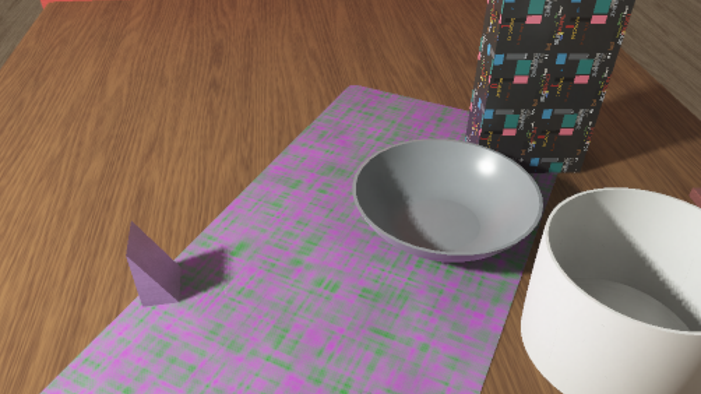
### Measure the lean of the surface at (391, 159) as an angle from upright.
32 degrees

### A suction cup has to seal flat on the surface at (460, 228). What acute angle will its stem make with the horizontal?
90 degrees

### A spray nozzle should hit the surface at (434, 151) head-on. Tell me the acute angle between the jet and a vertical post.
58 degrees

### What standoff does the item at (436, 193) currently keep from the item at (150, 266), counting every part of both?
159 mm

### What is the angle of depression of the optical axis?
38 degrees

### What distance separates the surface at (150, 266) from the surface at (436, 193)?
276 mm

